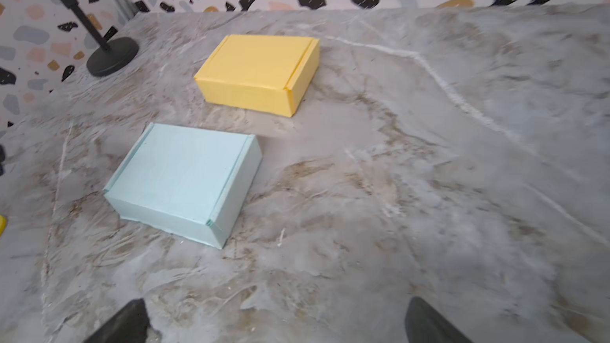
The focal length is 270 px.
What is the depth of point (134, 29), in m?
0.65
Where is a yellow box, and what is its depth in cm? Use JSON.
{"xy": [255, 73], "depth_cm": 35.1}
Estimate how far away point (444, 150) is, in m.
0.27
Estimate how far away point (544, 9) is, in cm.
34.7
